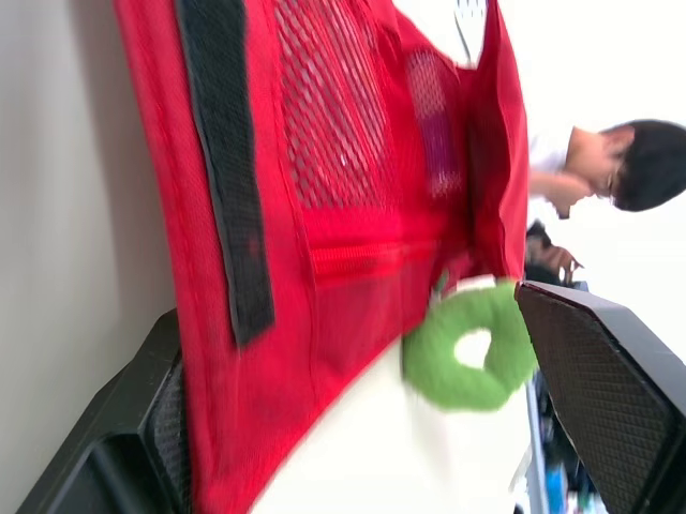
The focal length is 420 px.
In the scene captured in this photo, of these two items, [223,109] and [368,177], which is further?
[368,177]

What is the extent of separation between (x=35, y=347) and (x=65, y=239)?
0.061 feet

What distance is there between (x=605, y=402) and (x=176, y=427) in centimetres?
6.9

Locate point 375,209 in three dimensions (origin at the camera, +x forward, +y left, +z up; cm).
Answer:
(15.8, -1.2, 1.9)

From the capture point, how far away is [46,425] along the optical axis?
67 mm

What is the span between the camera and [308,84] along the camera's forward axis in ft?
0.404

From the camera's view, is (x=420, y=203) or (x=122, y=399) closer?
(x=122, y=399)

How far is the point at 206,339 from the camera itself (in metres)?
0.071

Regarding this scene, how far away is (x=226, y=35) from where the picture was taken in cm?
8.1

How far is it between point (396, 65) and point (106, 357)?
171mm

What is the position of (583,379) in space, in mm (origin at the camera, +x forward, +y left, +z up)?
(74, -42, -21)

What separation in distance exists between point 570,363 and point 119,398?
0.077m

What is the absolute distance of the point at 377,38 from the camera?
0.178 meters

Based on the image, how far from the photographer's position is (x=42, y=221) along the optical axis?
0.232ft

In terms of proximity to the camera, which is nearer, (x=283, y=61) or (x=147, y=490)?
(x=147, y=490)

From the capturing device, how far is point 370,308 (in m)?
0.156

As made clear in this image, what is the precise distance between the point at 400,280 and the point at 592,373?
113 mm

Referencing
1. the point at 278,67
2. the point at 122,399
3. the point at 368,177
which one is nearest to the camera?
the point at 122,399

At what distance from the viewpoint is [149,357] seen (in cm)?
6.9

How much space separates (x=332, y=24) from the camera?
0.468ft

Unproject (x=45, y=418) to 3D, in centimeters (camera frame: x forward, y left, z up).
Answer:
(6.7, 4.8, -2.5)

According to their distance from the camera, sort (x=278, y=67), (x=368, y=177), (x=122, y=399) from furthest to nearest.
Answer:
(x=368, y=177) > (x=278, y=67) > (x=122, y=399)

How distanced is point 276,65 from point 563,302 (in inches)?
3.44
